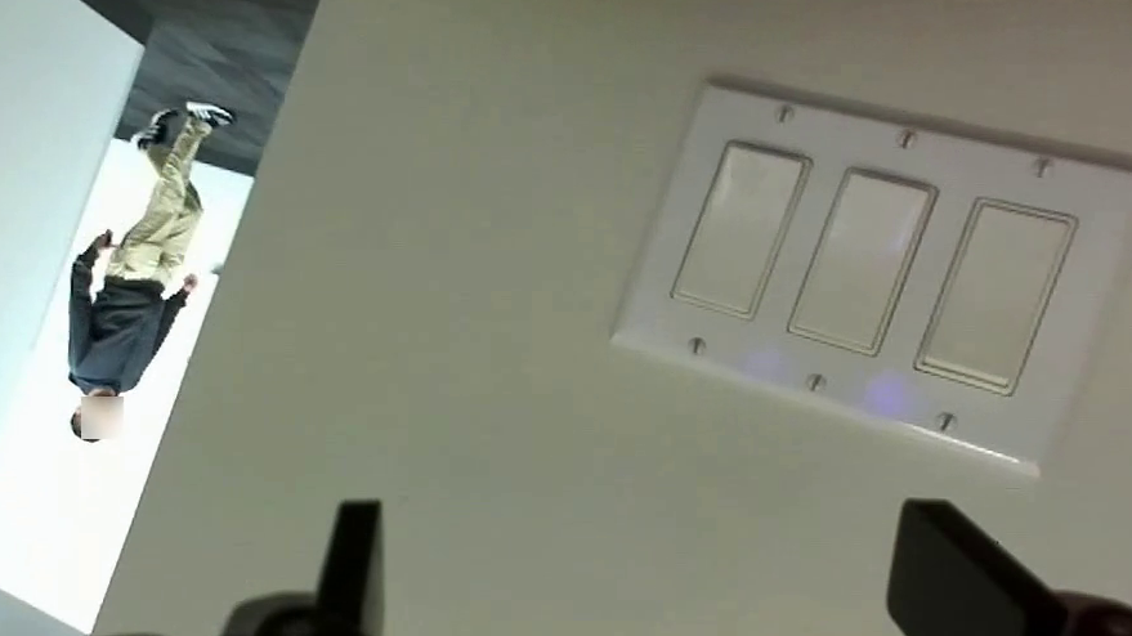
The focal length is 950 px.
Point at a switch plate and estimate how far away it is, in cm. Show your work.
Location: (925, 285)
Edge pixels: (834, 413), (925, 116)
Size in pixels = √((925 − 834)² + (413 − 116)²) = 311 px
Real size ≈ 11.8 cm
Depth = focal length × real size ÷ size in pixels = 950 × 11.8 ÷ 311 = 36.0 cm
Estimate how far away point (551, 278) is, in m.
0.397
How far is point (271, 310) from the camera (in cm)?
43.5
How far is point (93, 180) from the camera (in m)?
4.166
